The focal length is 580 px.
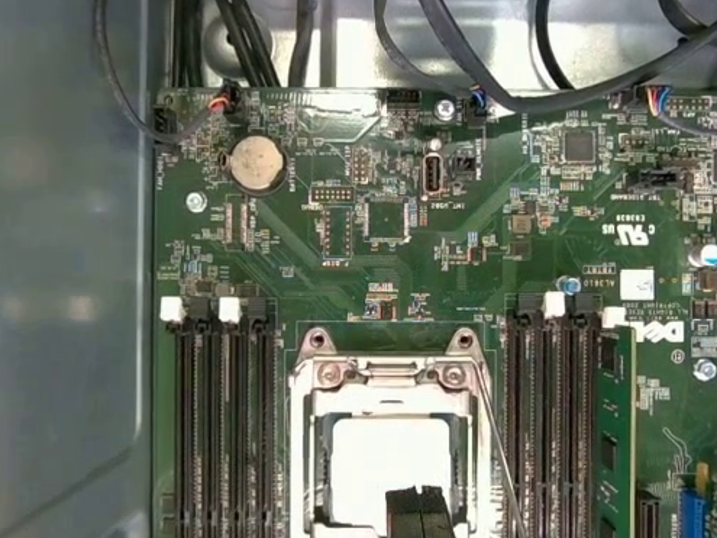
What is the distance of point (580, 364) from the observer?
0.691ft

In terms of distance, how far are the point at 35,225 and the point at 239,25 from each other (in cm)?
12.3

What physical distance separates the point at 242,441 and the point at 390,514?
0.296ft

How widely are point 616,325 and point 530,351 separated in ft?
0.11

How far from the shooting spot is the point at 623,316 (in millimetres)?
196

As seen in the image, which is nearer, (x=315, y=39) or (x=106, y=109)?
(x=106, y=109)

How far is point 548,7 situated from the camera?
232mm

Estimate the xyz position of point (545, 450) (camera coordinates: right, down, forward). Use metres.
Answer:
(0.070, 0.068, 0.211)

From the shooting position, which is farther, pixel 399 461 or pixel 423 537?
pixel 399 461

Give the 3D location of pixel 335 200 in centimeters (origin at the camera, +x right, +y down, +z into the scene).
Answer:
(-0.9, -2.6, 22.0)

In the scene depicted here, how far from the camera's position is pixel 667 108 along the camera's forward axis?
21.7 cm

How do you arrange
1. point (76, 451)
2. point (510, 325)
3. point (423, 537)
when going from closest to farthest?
1. point (423, 537)
2. point (76, 451)
3. point (510, 325)

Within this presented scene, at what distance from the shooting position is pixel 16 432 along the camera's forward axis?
0.14 metres

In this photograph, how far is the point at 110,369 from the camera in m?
0.19

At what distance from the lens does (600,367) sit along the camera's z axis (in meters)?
0.20

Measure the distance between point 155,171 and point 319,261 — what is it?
0.234 ft

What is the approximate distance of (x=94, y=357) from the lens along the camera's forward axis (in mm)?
183

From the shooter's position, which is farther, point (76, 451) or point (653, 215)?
point (653, 215)

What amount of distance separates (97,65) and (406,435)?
161 millimetres

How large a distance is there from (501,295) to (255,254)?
95 mm

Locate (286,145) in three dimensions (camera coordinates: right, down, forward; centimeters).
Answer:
(-2.7, -4.7, 22.2)

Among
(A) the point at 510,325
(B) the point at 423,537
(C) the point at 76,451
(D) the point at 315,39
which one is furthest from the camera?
(D) the point at 315,39

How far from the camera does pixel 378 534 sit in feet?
0.68
